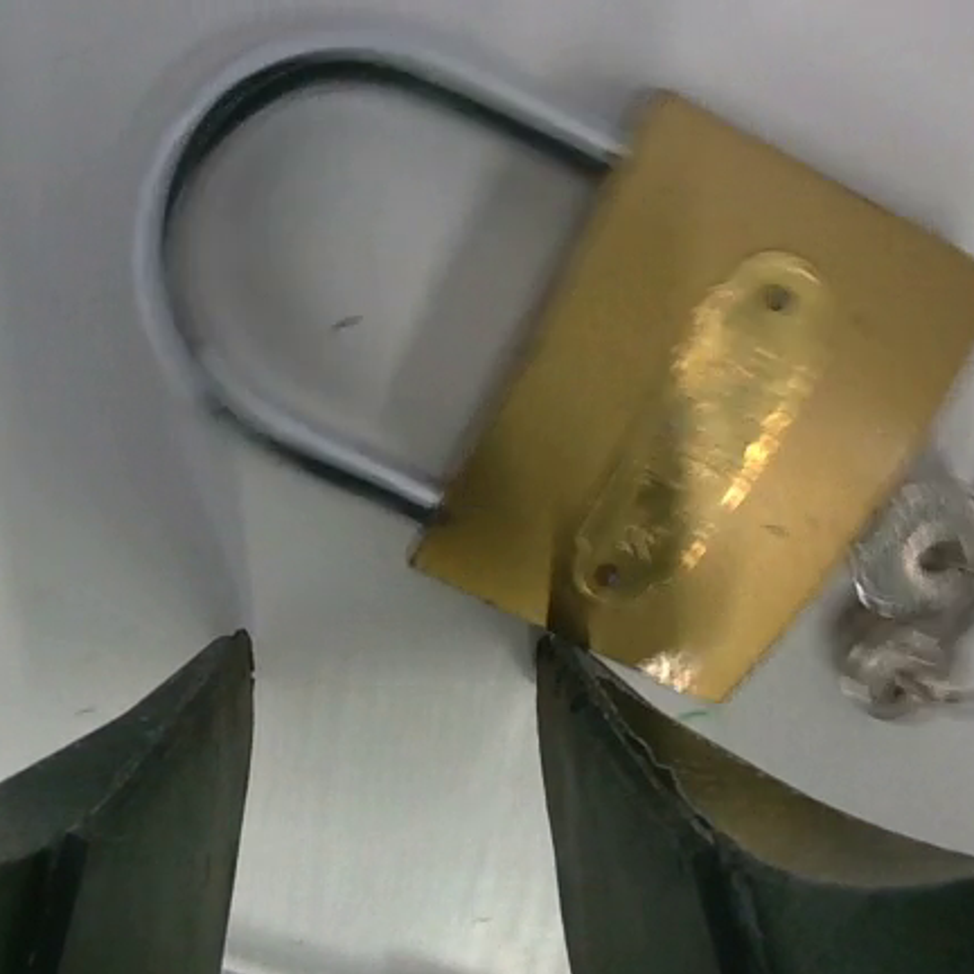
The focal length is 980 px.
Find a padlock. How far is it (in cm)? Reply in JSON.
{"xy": [763, 321], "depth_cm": 11.5}
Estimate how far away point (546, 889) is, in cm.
16.8
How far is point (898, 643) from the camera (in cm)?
14.7
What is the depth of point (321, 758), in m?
0.159
